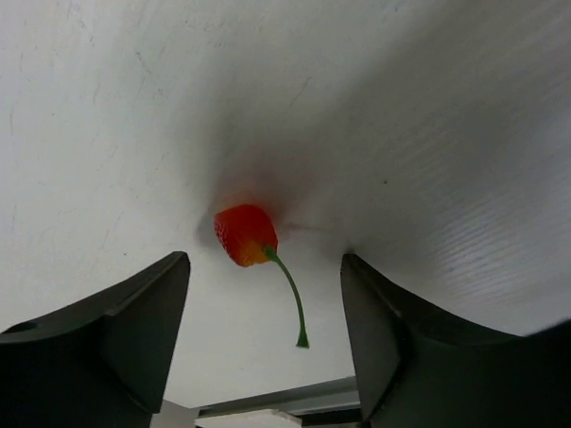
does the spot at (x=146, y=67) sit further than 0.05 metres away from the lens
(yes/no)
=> yes
